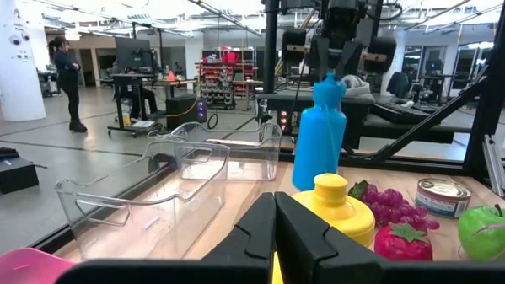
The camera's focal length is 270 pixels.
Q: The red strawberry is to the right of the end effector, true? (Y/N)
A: Y
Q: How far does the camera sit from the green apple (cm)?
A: 34.4 cm
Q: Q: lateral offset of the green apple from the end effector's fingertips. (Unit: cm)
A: right: 28.8 cm
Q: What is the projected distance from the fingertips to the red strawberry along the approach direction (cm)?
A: 16.5 cm
